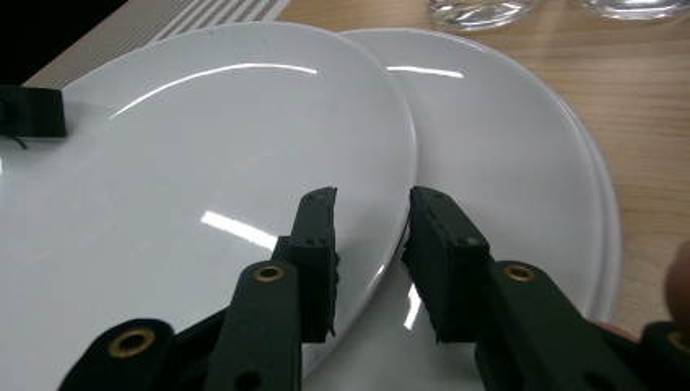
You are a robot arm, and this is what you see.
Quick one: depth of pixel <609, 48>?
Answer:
Pixel <609, 48> sits 152 millimetres from the camera.
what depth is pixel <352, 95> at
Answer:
From the viewpoint of this photo, pixel <352, 95> is 168 millimetres away.
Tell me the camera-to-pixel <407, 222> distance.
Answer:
The distance between the lens and pixel <407, 222> is 100 millimetres.
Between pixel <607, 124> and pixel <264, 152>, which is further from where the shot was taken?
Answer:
Of pixel <264, 152> and pixel <607, 124>, the more remote from the camera is pixel <264, 152>.
